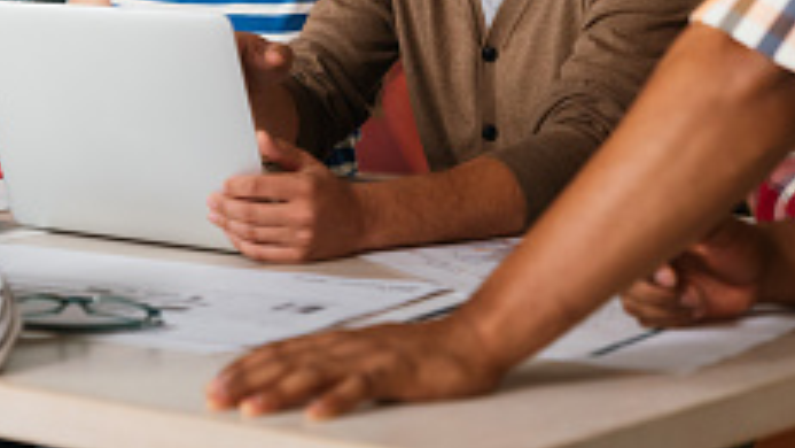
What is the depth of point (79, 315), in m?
1.692
